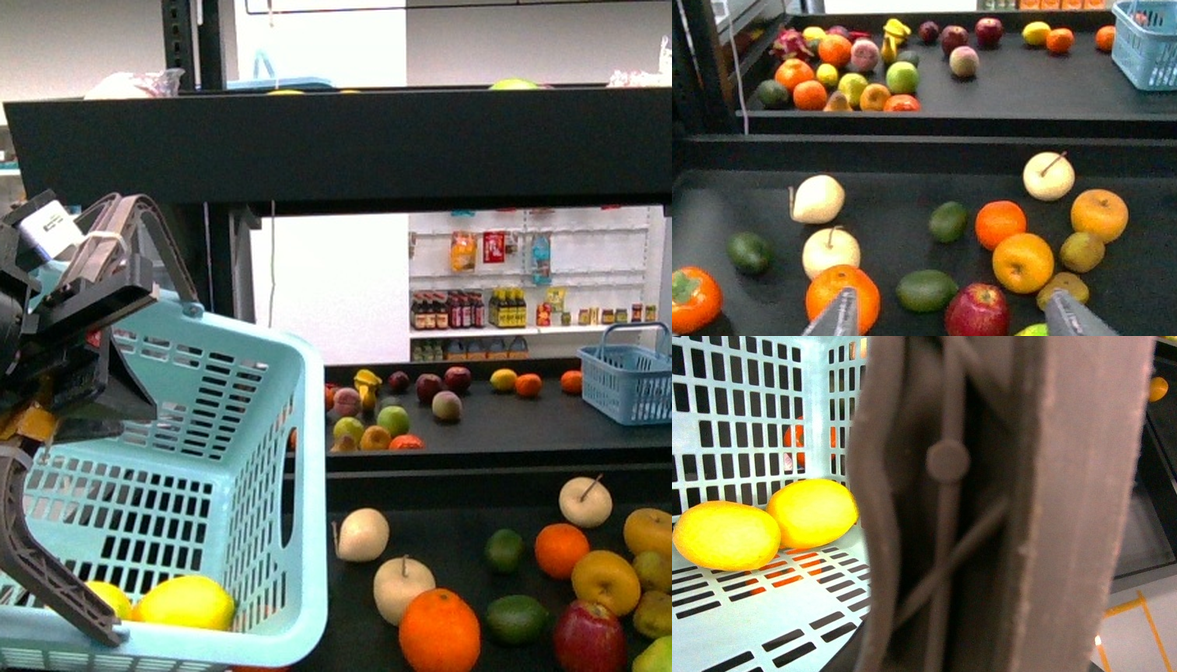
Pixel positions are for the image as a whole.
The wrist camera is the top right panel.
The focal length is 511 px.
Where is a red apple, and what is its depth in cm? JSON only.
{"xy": [978, 317], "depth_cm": 61.2}
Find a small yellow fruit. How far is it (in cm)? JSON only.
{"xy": [1035, 33], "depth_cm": 162.6}
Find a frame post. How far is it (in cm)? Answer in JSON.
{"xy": [679, 9], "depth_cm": 87.7}
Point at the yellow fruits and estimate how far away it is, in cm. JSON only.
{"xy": [1099, 213], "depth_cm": 79.0}
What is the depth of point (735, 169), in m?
1.01
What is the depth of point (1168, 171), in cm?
96.4
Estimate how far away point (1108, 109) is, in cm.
126.1
